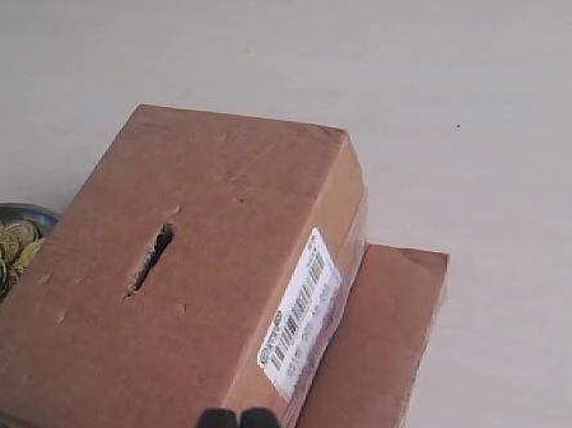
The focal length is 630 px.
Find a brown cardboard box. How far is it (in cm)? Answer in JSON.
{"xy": [158, 302], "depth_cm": 29.0}
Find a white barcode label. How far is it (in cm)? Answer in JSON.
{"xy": [306, 305], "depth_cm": 30.5}
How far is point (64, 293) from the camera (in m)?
0.308
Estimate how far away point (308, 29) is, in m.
0.546
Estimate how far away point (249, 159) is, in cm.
32.6
